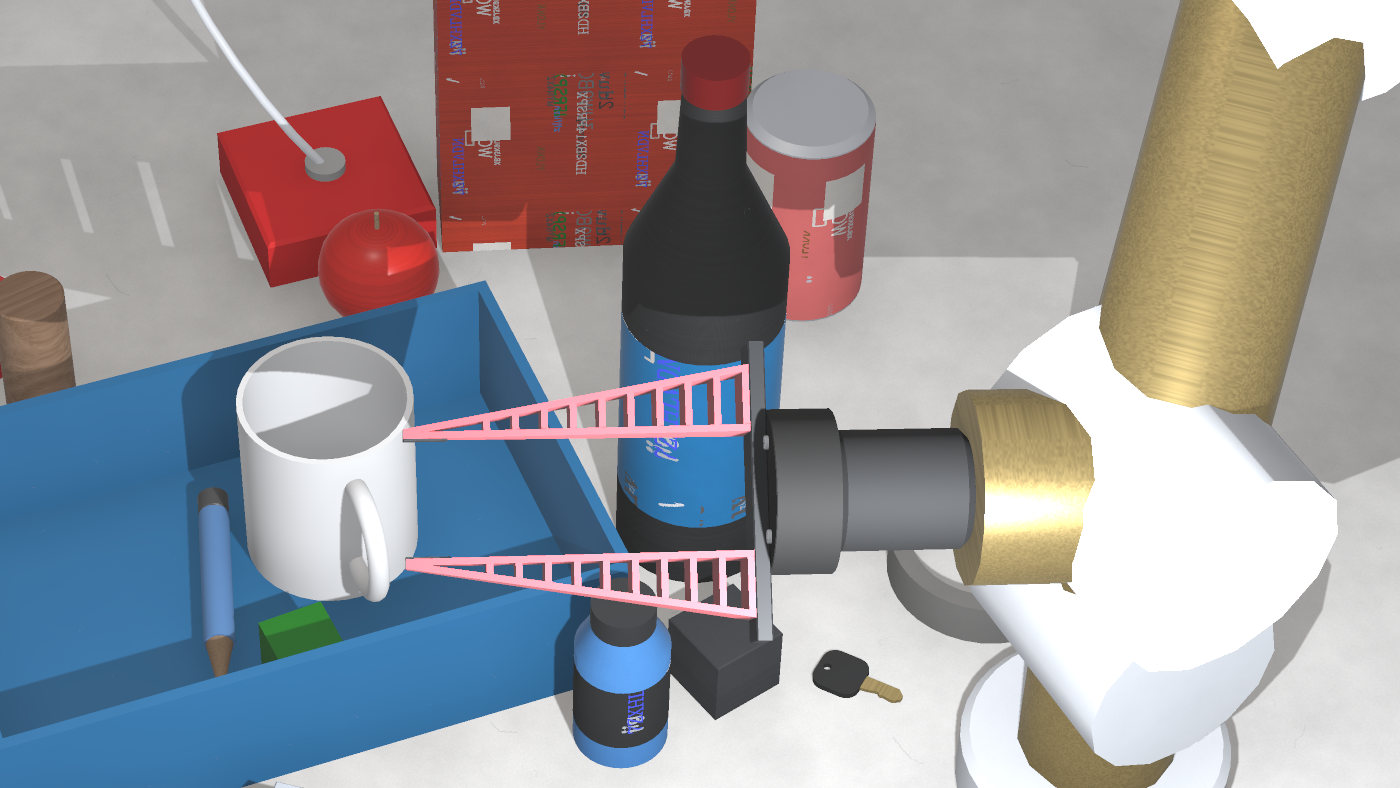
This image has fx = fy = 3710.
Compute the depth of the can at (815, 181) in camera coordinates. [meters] The depth is 1.84 m.
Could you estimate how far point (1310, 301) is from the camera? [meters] It's about 1.94 m away.
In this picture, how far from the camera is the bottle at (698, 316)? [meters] About 1.66 m.
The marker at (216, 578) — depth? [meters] The marker at (216, 578) sits about 1.76 m away.
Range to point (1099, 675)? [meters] 1.57 m, roughly.
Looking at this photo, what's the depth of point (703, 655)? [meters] About 1.71 m from the camera.
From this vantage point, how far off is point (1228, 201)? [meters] 1.33 m.
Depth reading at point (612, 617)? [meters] The camera is 1.65 m from point (612, 617).
